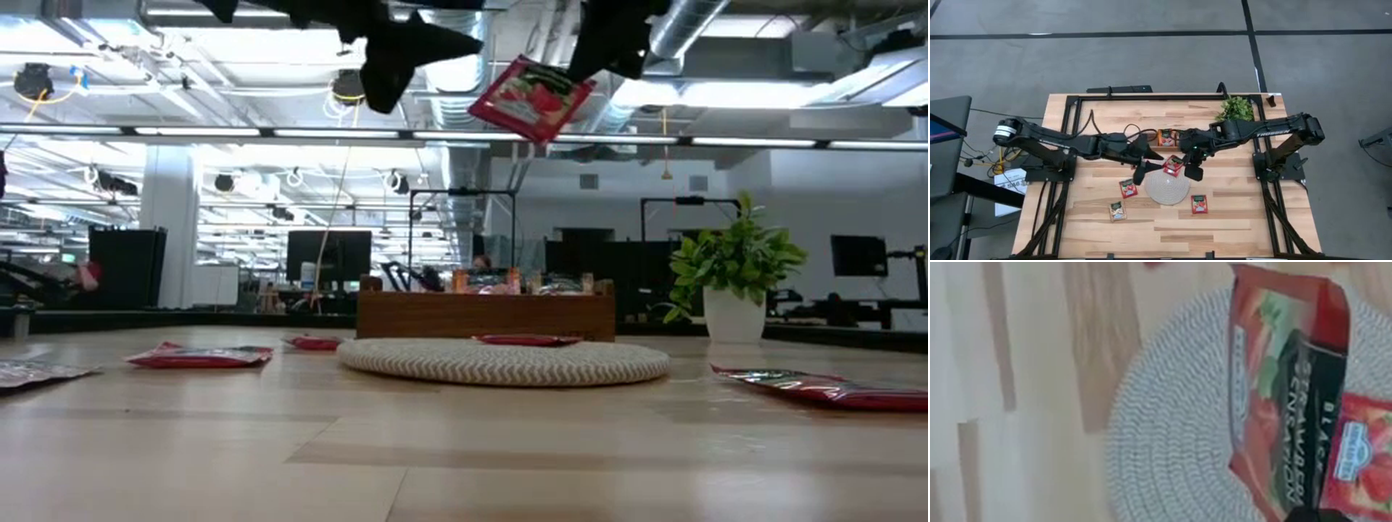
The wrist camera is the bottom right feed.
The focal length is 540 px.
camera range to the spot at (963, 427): 0.384 m.
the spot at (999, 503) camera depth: 0.363 m.
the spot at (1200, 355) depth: 0.333 m.
